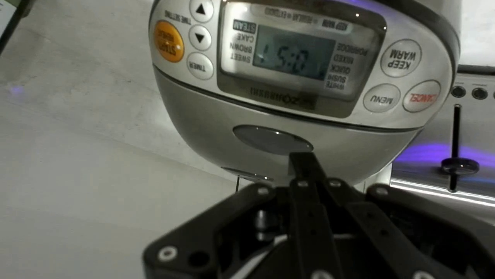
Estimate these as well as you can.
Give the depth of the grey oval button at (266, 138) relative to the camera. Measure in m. 0.21 m
